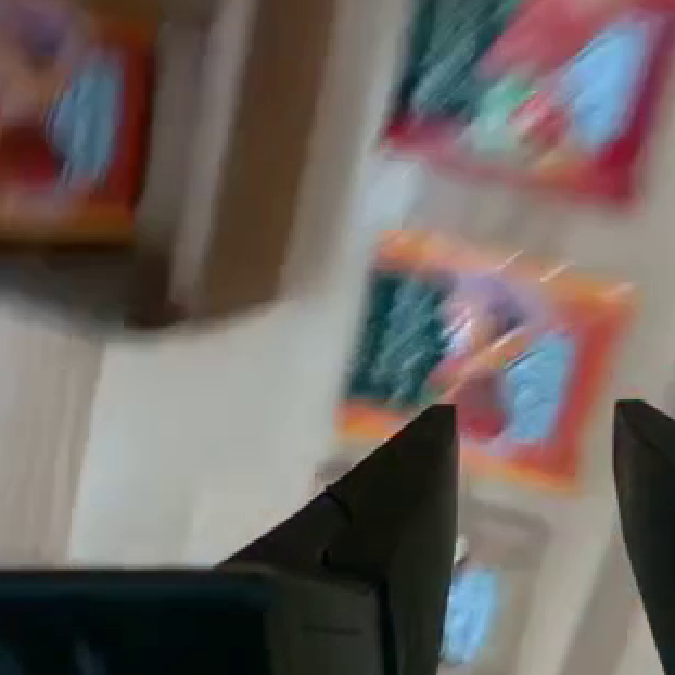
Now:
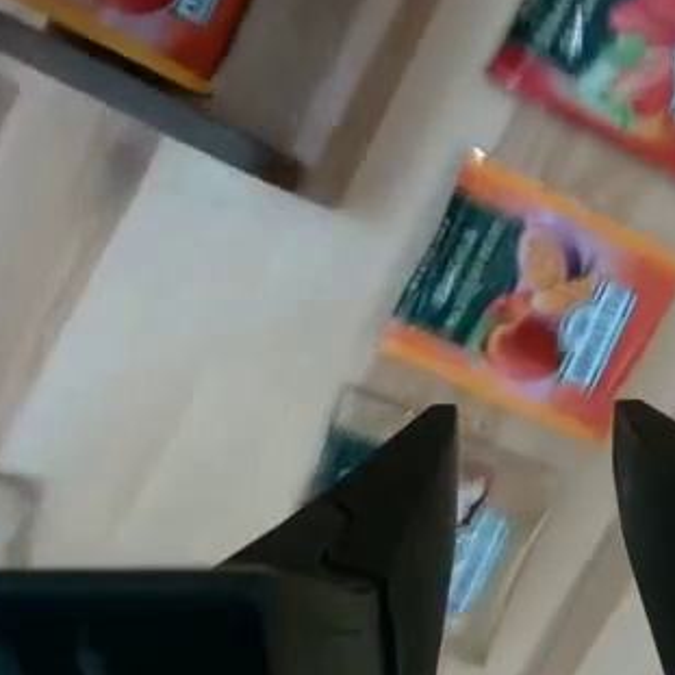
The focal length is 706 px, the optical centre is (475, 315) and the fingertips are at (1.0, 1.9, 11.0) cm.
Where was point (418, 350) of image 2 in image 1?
[373, 422]
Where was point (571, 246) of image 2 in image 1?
[502, 298]
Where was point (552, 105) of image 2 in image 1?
[452, 162]
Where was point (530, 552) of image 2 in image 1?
[526, 599]
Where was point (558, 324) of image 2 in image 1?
[503, 379]
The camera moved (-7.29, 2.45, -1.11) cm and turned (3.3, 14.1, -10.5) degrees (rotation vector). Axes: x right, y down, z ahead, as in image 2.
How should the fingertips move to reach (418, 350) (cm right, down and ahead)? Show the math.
Match in image 1: (373, 422)
Lens distortion: small
Corrected for the turn = (373, 422) rotated by (-3.3, -14.1, 10.5) degrees = (160, 434)
Parallax in x = 160 − 418 = -258 px
Pixels from centre = 160 − 475 = -315 px
Depth = (focal length × move right − pixels from centre × move ahead) ÷ parallax = (706 × (-7.29) − (-315) × (-1.11)) ÷ (-258) = (-5146.74 − 349.65) ÷ (-258) = -5496.39 ÷ (-258) = 21.3 cm
Right of the camera = (x − centre x) × depth ÷ focal length = (418 − 475) × 21.3 ÷ 706 = -1.7 cm
Down from the camera = (y − centre y) × depth ÷ focal length = (350 − 315) × 21.3 ÷ 706 = 1.1 cm
From the fingertips = (right, down, depth) − fingertips = (-1.7, 1.1, 21.3) − (1.0, 1.9, 11.0) = (-2.7, -0.8, 10.3) cm
Between the fingers? no
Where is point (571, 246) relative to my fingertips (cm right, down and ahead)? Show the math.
Match in image 1: (502, 298)
Lens distortion: small
Corrected for the turn = (502, 298) rotated by (-3.3, -14.1, 10.5) degrees = (326, 328)
Parallax in x = 326 − 571 = -245 px
Pixels from centre = 326 − 475 = -149 px
Depth = (focal length × move right − pixels from centre × move ahead) ÷ parallax = (706 × (-7.29) − (-149) × (-1.11)) ÷ (-245) = (-5146.74 − 165.39) ÷ (-245) = -5312.13 ÷ (-245) = 21.7 cm
Right of the camera = (x − centre x) × depth ÷ focal length = (571 − 475) × 21.7 ÷ 706 = 3.0 cm
Down from the camera = (y − centre y) × depth ÷ focal length = (246 − 315) × 21.7 ÷ 706 = -2.1 cm
From the fingertips = (right, down, depth) − fingertips = (3.0, -2.1, 21.7) − (1.0, 1.9, 11.0) = (2.0, -4.0, 10.7) cm
Between the fingers? no
